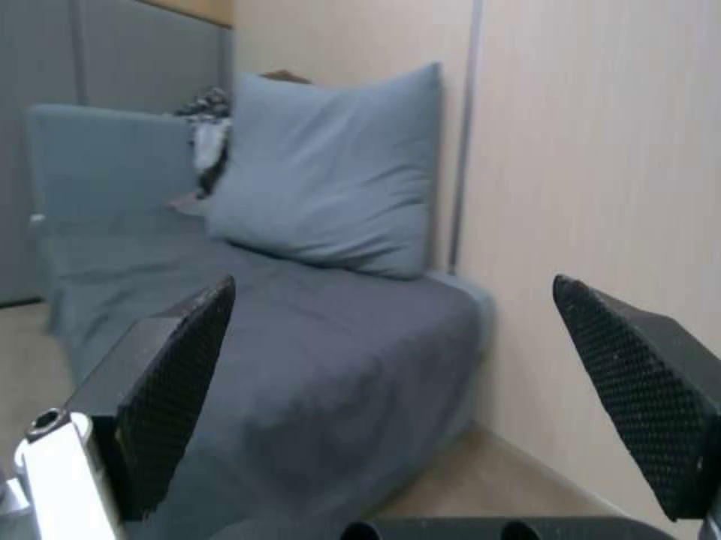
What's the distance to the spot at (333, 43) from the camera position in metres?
approx. 1.157 m

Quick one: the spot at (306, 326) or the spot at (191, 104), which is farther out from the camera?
the spot at (191, 104)

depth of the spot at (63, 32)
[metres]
approx. 1.263 m

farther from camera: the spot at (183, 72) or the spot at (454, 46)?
the spot at (183, 72)

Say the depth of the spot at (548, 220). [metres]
approx. 0.780 m

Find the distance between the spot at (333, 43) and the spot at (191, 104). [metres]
approx. 0.726 m

